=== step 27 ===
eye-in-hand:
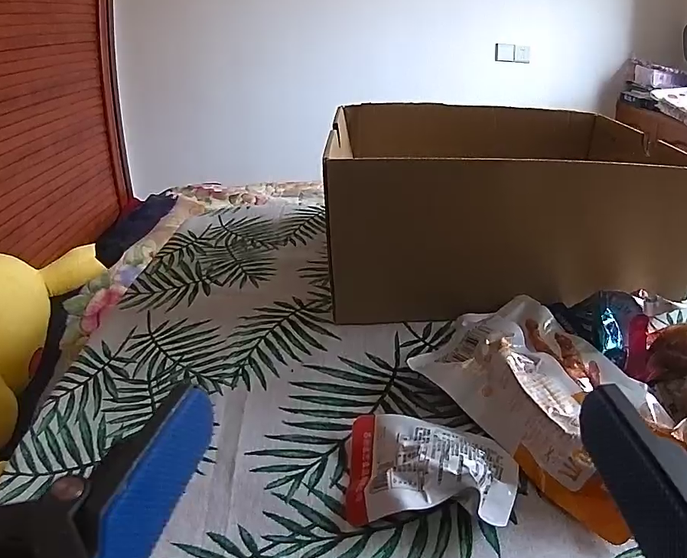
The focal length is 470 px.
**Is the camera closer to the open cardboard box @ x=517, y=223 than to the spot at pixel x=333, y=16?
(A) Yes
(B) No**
A

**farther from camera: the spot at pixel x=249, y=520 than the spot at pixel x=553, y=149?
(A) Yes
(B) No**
B

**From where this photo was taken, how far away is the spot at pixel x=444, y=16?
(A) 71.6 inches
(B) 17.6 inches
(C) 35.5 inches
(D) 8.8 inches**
A

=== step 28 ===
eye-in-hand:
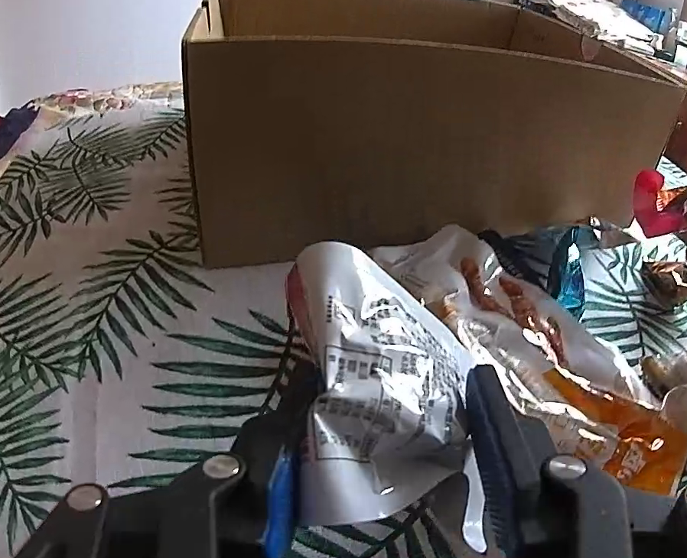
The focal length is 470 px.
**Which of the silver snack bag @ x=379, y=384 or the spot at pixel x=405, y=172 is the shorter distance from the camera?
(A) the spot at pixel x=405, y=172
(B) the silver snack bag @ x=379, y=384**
B

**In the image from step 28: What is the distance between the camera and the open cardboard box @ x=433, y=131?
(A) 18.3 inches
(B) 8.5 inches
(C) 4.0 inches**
B

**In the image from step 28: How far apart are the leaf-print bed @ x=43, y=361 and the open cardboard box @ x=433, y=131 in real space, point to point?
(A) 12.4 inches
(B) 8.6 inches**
B

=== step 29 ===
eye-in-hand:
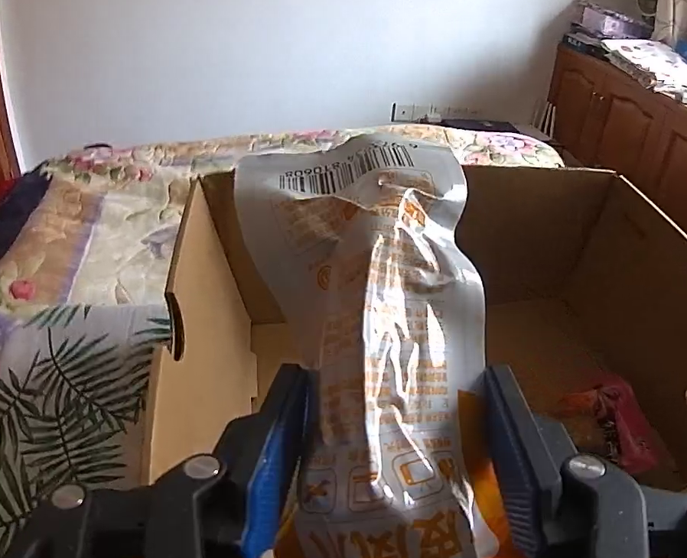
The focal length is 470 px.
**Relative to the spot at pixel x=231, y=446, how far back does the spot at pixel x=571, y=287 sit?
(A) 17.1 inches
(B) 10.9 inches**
B

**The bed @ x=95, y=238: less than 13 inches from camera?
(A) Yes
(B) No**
B

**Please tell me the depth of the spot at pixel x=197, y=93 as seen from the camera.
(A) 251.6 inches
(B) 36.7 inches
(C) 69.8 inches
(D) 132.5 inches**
C

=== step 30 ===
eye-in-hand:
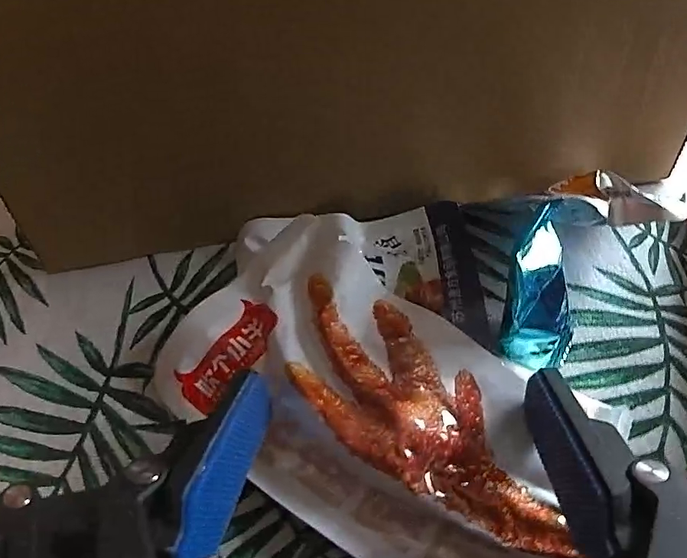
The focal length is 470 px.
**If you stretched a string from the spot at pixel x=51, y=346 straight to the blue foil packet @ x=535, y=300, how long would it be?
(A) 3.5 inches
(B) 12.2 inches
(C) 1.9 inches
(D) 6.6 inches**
D

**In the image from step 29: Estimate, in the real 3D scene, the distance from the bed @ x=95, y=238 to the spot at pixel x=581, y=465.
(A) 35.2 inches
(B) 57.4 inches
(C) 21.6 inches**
A

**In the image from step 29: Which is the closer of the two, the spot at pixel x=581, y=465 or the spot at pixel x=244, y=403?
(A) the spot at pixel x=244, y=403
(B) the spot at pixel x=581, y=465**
B

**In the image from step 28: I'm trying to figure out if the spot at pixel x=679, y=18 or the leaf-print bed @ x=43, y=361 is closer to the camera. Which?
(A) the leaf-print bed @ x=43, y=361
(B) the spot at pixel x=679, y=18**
A

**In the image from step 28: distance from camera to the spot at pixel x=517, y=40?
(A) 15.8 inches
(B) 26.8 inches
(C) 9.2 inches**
A

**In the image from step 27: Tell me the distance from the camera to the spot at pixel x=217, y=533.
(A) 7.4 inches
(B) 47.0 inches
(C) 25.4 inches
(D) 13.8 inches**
A

